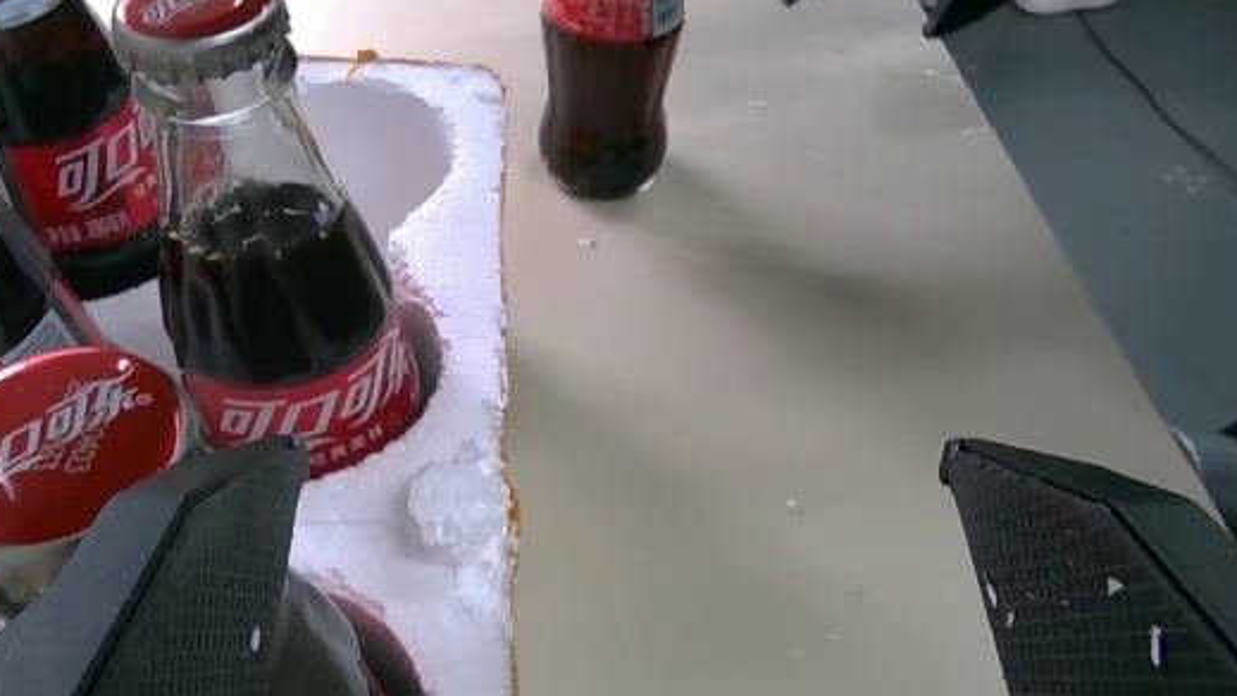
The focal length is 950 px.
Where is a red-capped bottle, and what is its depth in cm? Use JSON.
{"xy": [282, 315], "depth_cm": 17.5}
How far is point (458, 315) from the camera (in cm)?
21.9
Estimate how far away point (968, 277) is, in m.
0.372
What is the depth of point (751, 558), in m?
0.285
